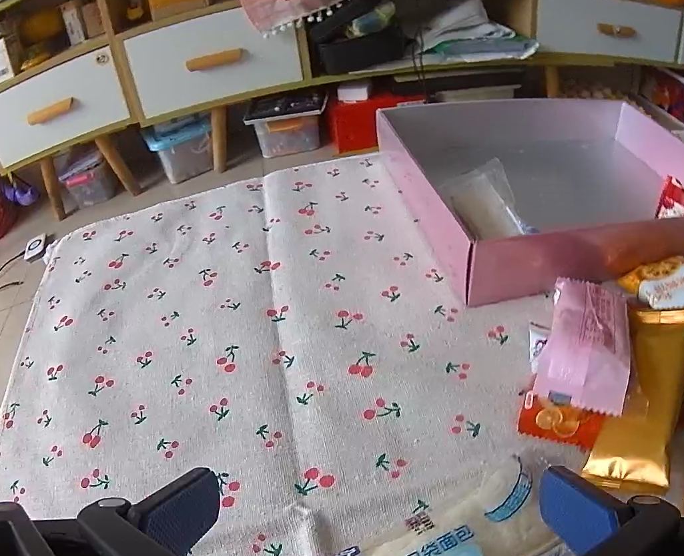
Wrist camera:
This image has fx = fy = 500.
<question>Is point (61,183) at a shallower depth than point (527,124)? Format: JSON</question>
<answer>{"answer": false}</answer>
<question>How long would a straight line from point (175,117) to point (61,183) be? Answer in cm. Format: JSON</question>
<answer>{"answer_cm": 36.0}</answer>
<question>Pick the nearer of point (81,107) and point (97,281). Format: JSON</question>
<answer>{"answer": "point (97,281)"}</answer>
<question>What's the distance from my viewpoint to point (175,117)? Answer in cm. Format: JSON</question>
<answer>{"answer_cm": 103.6}</answer>
